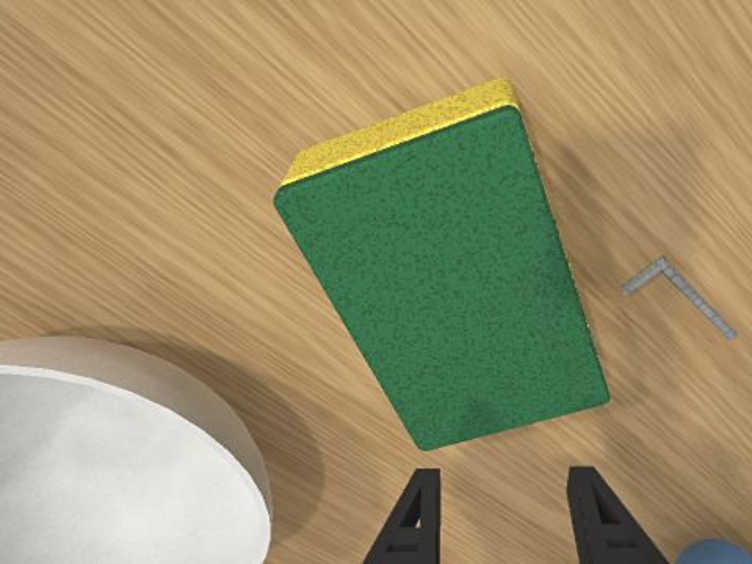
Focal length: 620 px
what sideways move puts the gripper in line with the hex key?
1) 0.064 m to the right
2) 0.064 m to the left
1
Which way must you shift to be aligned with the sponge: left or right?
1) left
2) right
1
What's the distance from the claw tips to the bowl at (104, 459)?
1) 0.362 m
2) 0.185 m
2
